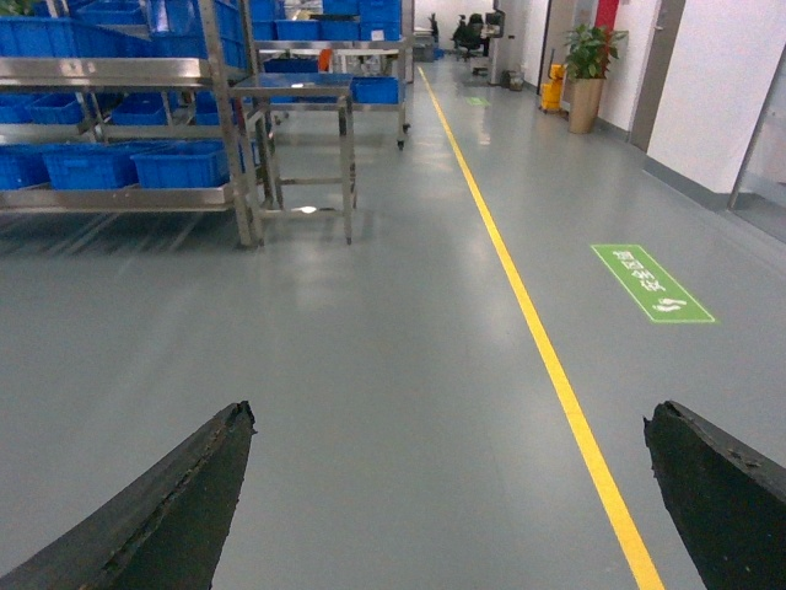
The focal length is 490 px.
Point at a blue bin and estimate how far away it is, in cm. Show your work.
Position in the image: (189, 165)
Edges: (136, 168), (228, 162)
Size in the image = √((228 − 136)² + (168 − 162)²) = 92 px
Actual size ≈ 41.0 cm
Depth = focal length × actual size ÷ size in the image = 490 × 41.0 ÷ 92 = 218.4 cm
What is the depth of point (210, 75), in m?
2.132
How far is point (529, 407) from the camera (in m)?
1.550
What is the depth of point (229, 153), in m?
2.327
